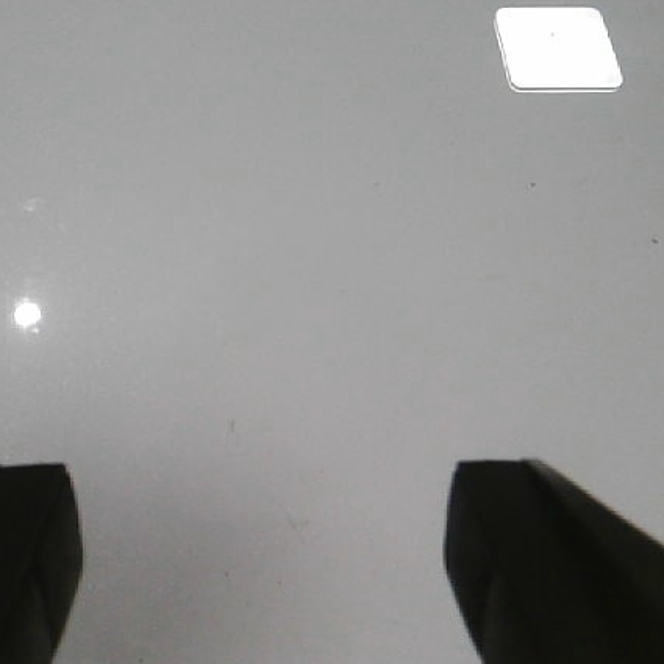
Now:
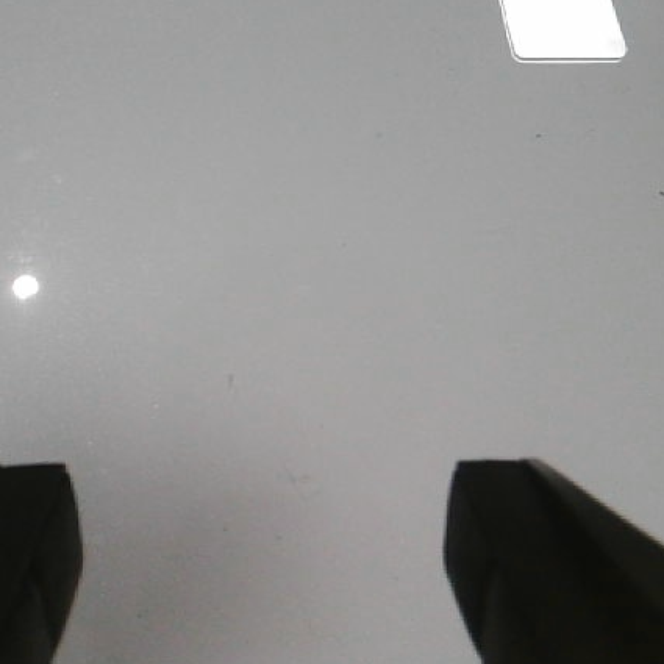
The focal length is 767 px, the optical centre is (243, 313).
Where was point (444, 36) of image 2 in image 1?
[440, 70]
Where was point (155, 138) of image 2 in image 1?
[156, 178]
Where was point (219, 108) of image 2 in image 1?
[219, 147]
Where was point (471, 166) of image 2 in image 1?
[469, 198]
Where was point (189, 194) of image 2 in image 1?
[190, 233]
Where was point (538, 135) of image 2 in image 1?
[536, 165]
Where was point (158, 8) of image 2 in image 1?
[158, 51]
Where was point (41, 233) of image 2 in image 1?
[45, 275]
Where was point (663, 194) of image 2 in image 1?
[663, 222]
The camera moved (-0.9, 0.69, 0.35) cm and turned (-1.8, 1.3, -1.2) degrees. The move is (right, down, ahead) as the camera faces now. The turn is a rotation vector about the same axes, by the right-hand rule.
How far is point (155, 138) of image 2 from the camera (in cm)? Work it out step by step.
In image 1: (156, 178)
Lens distortion: small
Without the rotation = (156, 178) rotated by (1.8, -1.3, 1.2) degrees = (141, 151)
Shift in x = 141 − 155 = -14 px
Pixels from centre = 141 − 243 = -102 px
Depth = (focal length × move right − pixels from centre × move ahead) / shift = (767 × (-0.9) − (-102) × 0.35) / (-14) = (-690.3 − (-35.7)) / (-14) = -654.6 / (-14) = 46.8 cm
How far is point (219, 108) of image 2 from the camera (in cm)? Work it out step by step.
In image 1: (219, 147)
Lens distortion: small
Without the rotation = (219, 147) rotated by (1.8, -1.3, 1.2) degrees = (205, 121)
Shift in x = 205 − 219 = -14 px
Pixels from centre = 205 − 243 = -38 px
Depth = (focal length × move right − pixels from centre × move ahead) / shift = (767 × (-0.9) − (-38) × 0.35) / (-14) = (-690.3 − (-13.3)) / (-14) = -677 / (-14) = 48.4 cm
